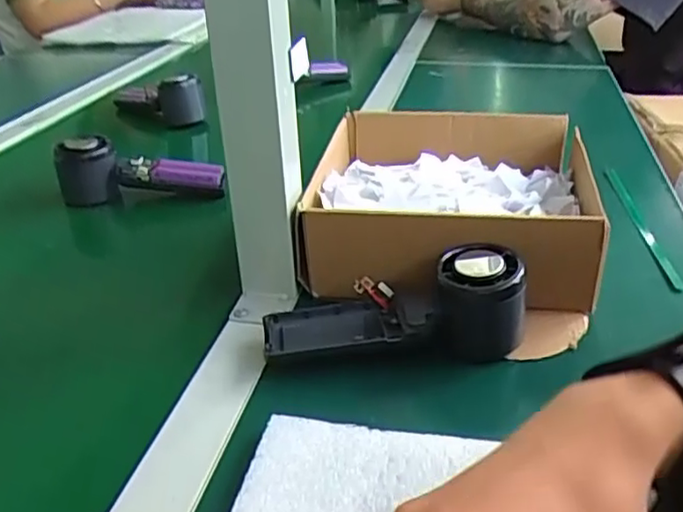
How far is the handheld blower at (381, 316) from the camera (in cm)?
41.3
